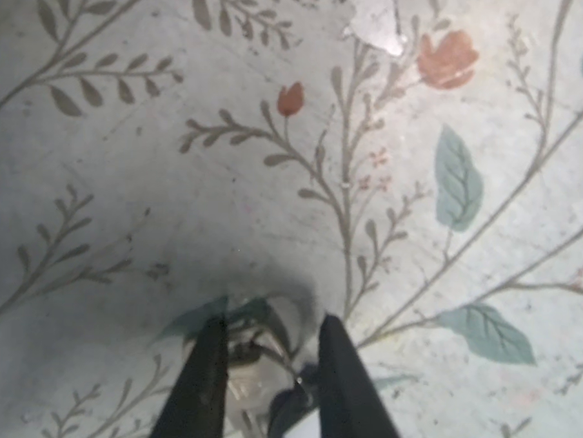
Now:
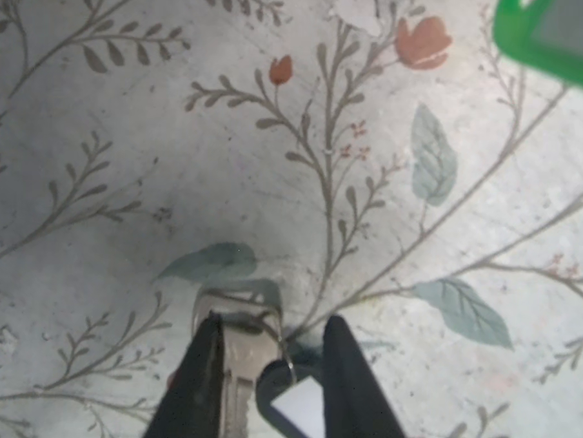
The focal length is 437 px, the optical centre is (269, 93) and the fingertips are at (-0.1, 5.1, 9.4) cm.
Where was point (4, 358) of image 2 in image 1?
out of view
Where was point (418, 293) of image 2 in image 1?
[442, 322]
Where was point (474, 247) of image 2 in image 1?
[499, 269]
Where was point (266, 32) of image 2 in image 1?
[272, 58]
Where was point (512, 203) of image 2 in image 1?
[537, 222]
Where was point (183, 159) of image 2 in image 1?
[180, 208]
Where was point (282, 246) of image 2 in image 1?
[297, 290]
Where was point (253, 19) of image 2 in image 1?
[256, 43]
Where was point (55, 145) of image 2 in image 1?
[22, 204]
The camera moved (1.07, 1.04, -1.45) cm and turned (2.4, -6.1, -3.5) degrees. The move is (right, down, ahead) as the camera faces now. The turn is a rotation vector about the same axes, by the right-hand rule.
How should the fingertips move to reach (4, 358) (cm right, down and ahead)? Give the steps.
In image 1: out of view, so can't triangulate
Depth by eye ~ 12.3 cm
Right of the camera ~ -7.5 cm
Down from the camera ~ 7.0 cm
From the fingertips = (right, down, depth) - fingertips = (-7.5, 7.0, 12.3) - (-0.1, 5.1, 9.4) = (-7.4, 1.9, 2.9) cm
Between the fingers? no
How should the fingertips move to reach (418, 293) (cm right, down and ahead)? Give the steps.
In image 1: (442, 322)
Lens distortion: small
Corrected for the turn = (442, 322) rotated by (-2.4, 6.1, 3.5) degrees = (487, 370)
Parallax in y = 370 - 293 = 77 px
Pixels from centre = 370 - 93 = 277 px
Depth = (focal length * move down - pixels from centre * move ahead) / parallax = (437 * 1.04 - 277 * (-1.45)) / 77 = (454.48 - (-401.65)) / 77 = 856.13 / 77 = 11.1 cm
Right of the camera ~ 3.8 cm
Down from the camera ~ 4.8 cm
From the fingertips = (right, down, depth) - fingertips = (3.8, 4.8, 11.1) - (-0.1, 5.1, 9.4) = (3.9, -0.3, 1.7) cm
Between the fingers? no
